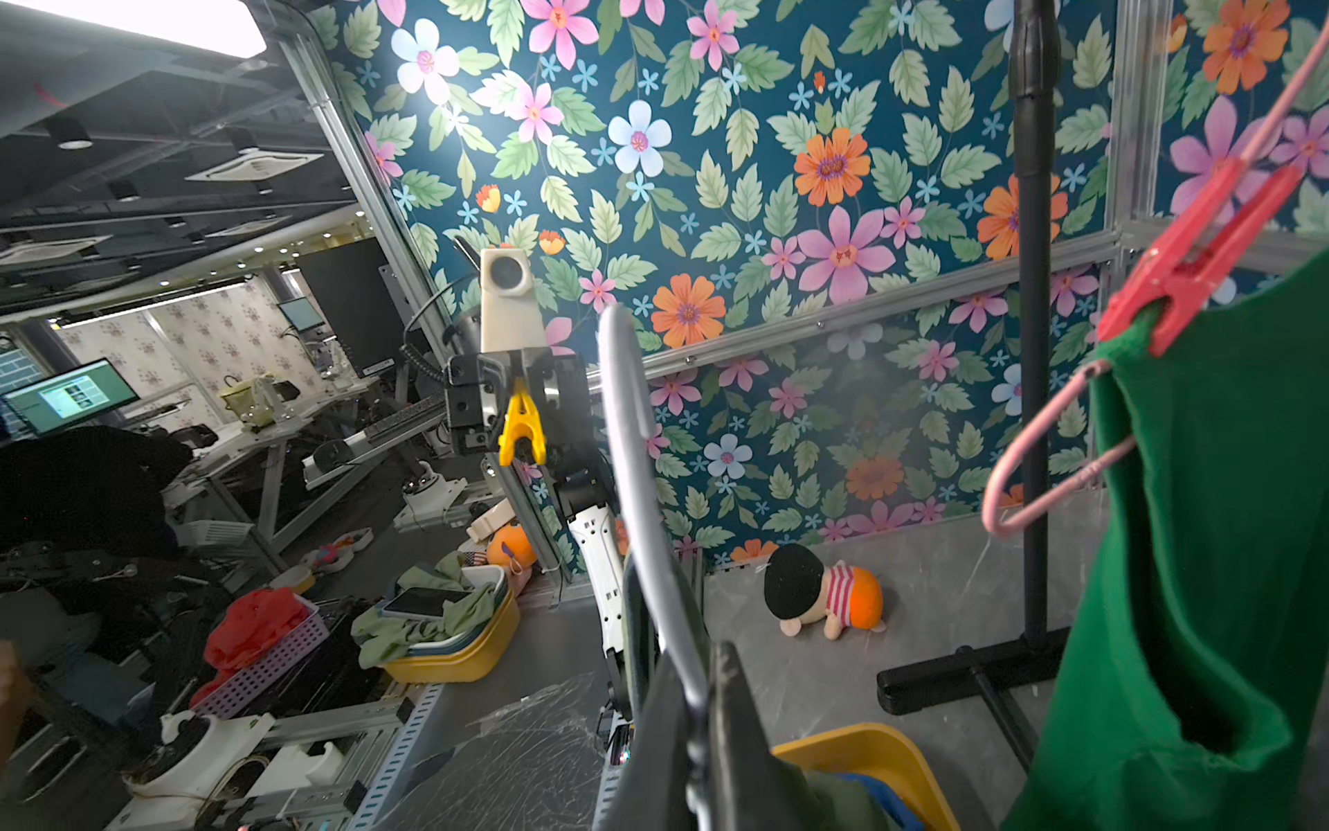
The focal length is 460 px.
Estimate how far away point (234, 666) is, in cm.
116.4
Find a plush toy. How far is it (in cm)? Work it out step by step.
Position in the image: (810, 593)
Endpoints: (764, 587), (882, 597)
Span in pixels = √((882 − 764)² + (597 − 587)²) = 118 px
True span ≈ 16.9 cm
Depth = focal length × true span / span in pixels = 460 × 16.9 / 118 = 65.9 cm
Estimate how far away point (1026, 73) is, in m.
0.34
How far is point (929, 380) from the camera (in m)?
0.79
